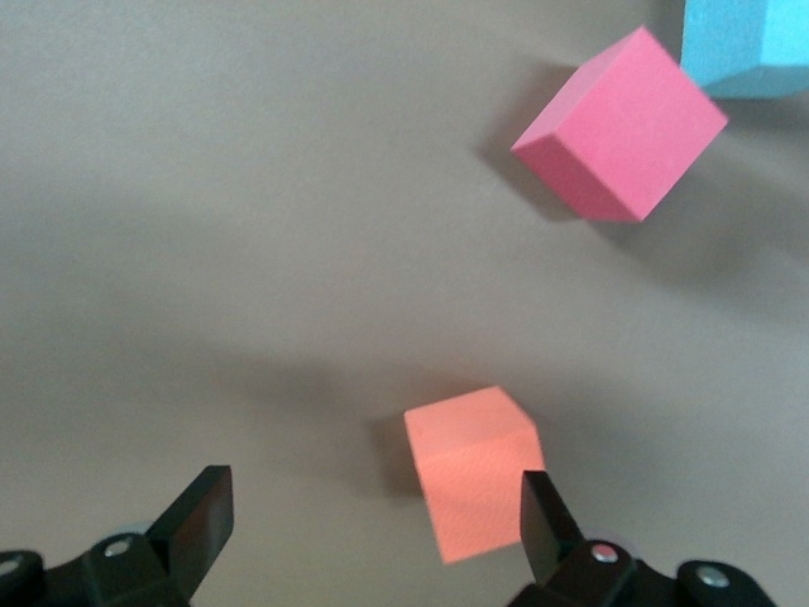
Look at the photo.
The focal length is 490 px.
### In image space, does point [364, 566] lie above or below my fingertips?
below

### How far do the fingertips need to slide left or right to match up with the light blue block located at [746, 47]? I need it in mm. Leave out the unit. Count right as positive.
168

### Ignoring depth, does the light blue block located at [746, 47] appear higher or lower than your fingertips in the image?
higher

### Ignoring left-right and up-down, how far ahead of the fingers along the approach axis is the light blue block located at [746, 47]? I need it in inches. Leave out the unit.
3.1

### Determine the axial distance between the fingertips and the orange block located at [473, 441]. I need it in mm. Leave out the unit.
65

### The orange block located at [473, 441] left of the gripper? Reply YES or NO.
NO

